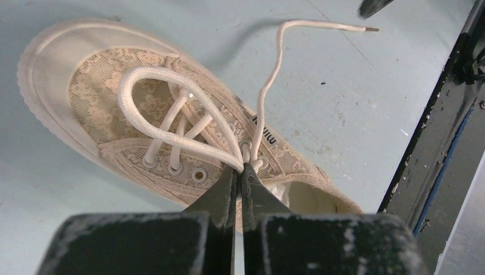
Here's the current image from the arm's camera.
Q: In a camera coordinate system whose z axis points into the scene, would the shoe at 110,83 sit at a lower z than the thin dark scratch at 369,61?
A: yes
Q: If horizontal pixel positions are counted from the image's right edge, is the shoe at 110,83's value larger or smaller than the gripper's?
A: larger
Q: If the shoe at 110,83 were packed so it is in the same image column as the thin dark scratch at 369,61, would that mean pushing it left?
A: no
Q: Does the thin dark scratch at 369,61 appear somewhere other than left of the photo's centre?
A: yes
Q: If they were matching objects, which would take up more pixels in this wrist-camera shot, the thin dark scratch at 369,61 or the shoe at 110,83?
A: the shoe
